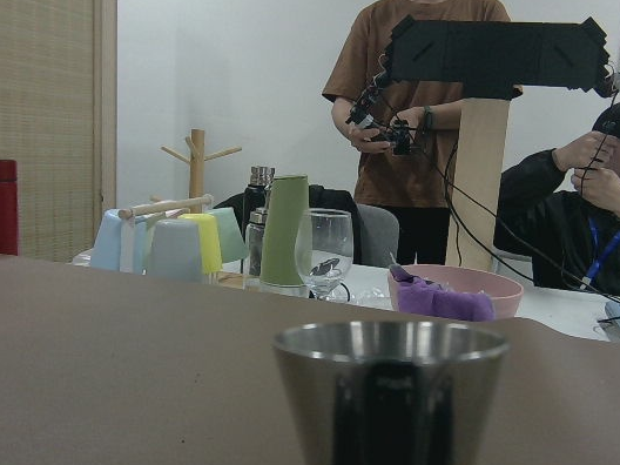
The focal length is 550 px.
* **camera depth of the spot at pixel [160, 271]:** 0.740m
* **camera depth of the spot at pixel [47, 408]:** 0.350m
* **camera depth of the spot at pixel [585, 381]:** 0.434m
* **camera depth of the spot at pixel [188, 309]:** 0.560m
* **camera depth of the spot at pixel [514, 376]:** 0.436m
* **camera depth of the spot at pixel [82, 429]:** 0.327m
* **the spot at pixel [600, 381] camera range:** 0.436m
